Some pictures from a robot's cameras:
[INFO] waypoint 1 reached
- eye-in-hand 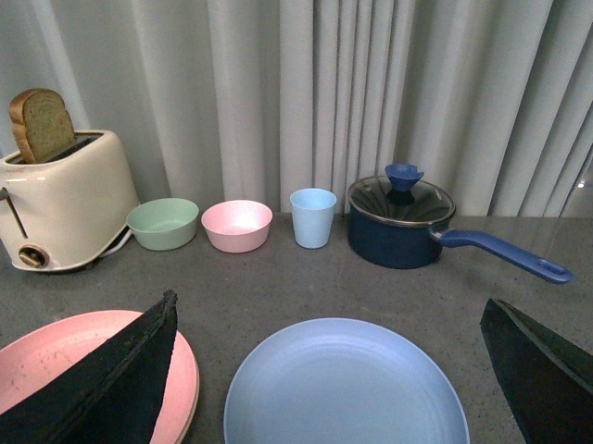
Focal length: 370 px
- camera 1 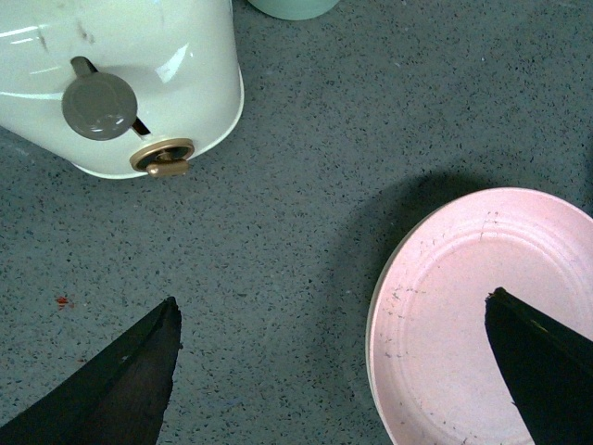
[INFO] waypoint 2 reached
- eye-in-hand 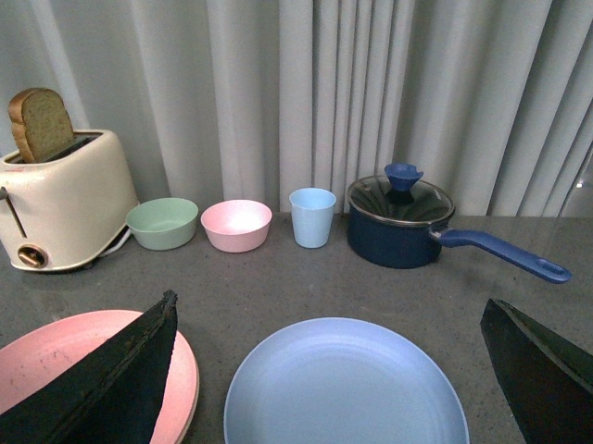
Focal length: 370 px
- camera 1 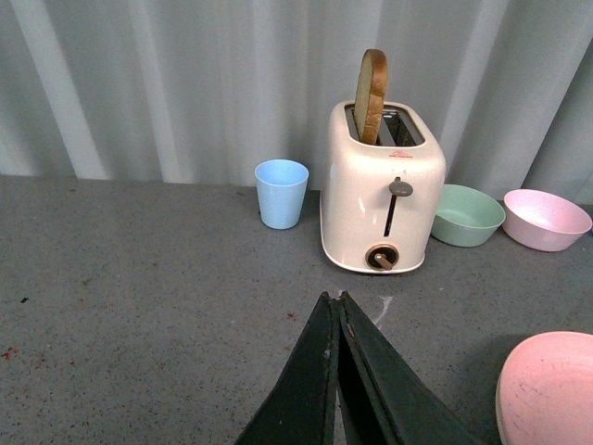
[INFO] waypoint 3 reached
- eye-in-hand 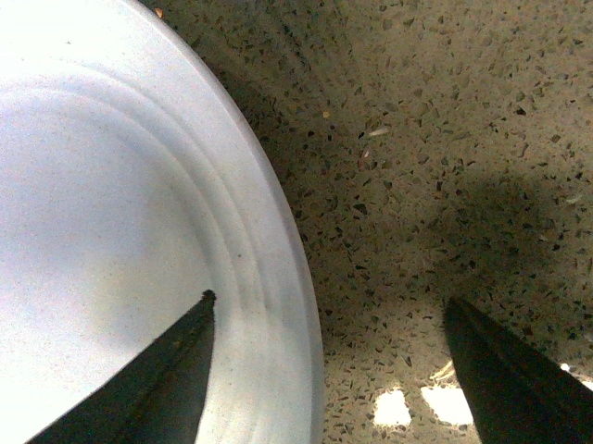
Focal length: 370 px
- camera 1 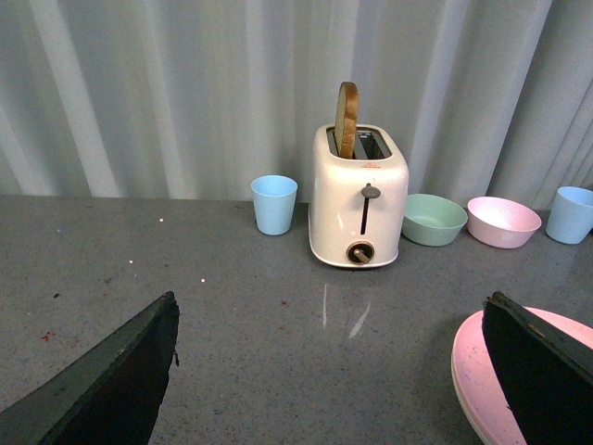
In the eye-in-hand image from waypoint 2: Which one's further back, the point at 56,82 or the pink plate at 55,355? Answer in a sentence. The point at 56,82 is further.
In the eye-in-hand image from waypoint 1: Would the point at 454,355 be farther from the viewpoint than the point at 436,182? Nope
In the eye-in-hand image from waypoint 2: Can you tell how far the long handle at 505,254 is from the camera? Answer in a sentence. It's roughly 450 millimeters from the lens.
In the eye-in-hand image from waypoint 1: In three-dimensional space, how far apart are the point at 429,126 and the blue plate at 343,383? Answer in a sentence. My estimate is 463 millimeters.
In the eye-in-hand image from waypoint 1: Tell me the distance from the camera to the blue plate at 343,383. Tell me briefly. Roughly 390 millimeters from the viewpoint.
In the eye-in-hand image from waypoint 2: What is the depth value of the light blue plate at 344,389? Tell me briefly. About 385 millimeters.
